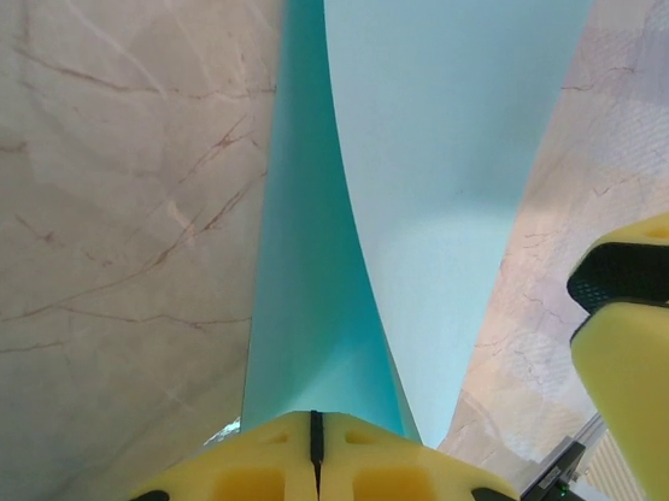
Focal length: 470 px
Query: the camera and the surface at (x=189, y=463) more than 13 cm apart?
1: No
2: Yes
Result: 1: No
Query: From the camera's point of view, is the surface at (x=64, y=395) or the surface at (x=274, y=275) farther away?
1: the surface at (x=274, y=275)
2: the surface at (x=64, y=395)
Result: 1: the surface at (x=274, y=275)
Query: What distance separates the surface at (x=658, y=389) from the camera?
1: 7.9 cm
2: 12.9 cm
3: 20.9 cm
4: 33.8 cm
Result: 1: 7.9 cm
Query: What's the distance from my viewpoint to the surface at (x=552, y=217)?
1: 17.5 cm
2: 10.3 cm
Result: 1: 17.5 cm
